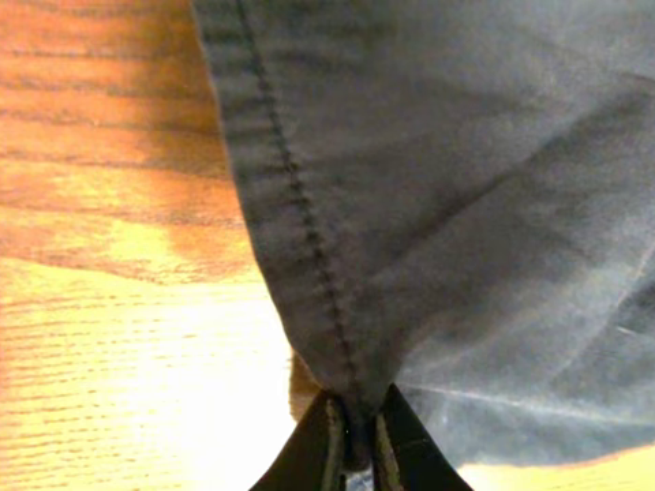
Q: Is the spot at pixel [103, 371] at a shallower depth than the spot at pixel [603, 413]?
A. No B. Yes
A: B. Yes
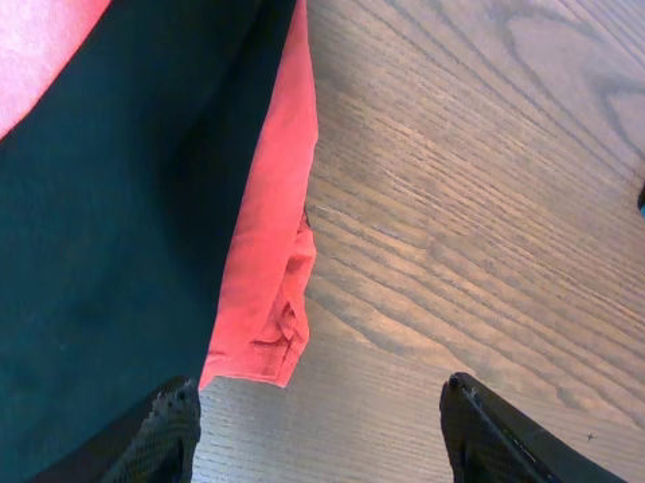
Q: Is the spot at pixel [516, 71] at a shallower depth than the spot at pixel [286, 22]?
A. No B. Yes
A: A. No
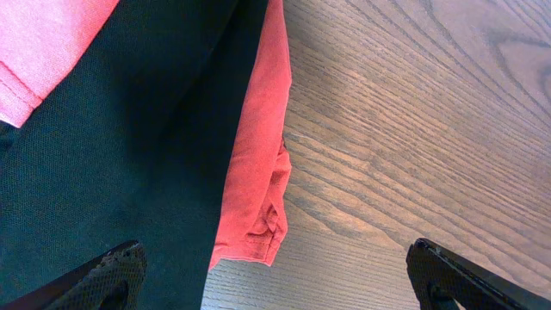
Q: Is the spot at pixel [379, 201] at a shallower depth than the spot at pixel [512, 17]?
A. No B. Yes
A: B. Yes
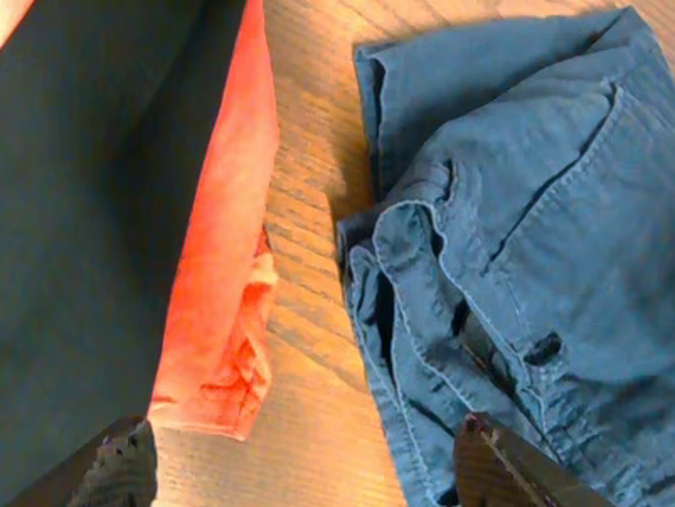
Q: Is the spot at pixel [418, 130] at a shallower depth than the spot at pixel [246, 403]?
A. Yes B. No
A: B. No
